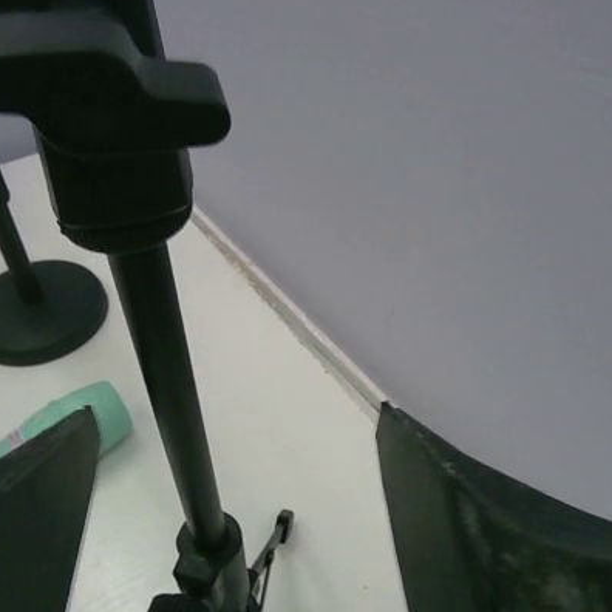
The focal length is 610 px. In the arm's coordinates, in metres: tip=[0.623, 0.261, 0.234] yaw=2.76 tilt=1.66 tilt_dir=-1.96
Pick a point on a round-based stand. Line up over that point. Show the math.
Round-based stand: at (16, 333)
Going straight down, the gripper lands at: (243, 521)
Offset right in the picture ≈ -0.177 m
Offset up in the picture ≈ 0.238 m
Picture right, in the arm's axes = (cos(yaw), sin(yaw)) = (cos(2.76), sin(2.76)) = (-0.928, 0.372)
Picture up, in the arm's axes = (-sin(yaw), cos(yaw)) = (-0.372, -0.928)
Move = offset right · picture right + offset up · picture up = -0.177 · (-0.928, 0.372) + 0.238 · (-0.372, -0.928) = (0.076, -0.287) m
New position = tip + move = (0.623, 0.261) + (0.076, -0.287) = (0.699, -0.026) m
Length of the move = √(0.076² + (-0.287)²) = 0.297 m
Lined up already (within 0.02 m)? 0.297 ≥ 0.02, so no
